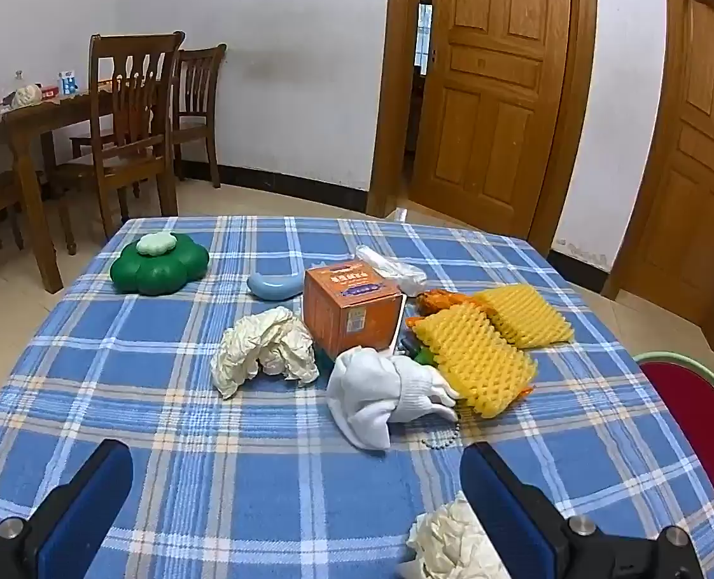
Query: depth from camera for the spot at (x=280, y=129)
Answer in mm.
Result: 2063
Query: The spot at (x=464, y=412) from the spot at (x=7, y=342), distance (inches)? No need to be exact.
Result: 56
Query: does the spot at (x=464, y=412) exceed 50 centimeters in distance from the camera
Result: No
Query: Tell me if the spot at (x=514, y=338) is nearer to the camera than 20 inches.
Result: Yes
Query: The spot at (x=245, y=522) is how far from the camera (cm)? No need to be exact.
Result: 16
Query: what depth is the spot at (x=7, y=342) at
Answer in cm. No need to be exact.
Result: 93
